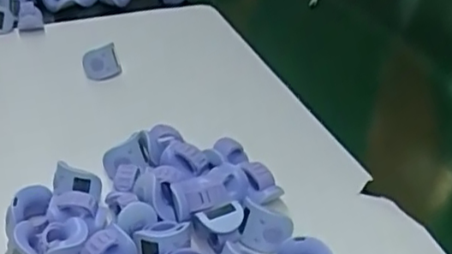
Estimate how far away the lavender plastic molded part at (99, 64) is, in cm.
61.8
